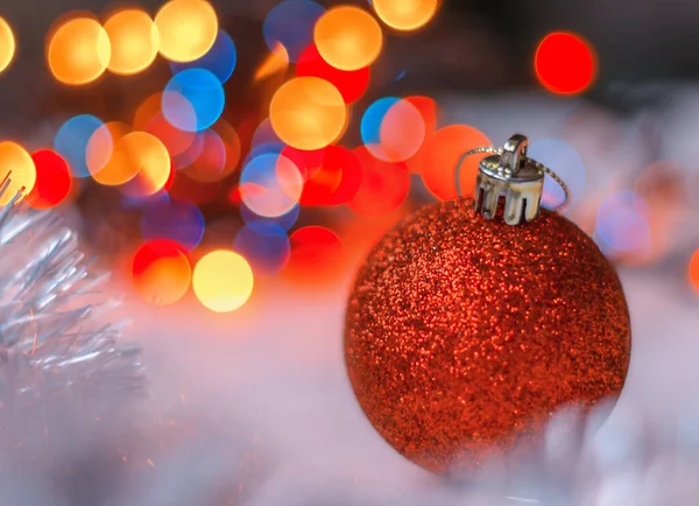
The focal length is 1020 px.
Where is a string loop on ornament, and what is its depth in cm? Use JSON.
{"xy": [523, 161], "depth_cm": 21.5}
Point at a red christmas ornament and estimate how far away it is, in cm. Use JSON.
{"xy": [485, 323], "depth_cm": 20.9}
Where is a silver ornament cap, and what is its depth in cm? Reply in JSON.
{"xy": [510, 183], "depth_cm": 21.1}
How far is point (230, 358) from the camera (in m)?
0.26
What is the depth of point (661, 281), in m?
0.29
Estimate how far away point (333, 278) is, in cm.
30.2
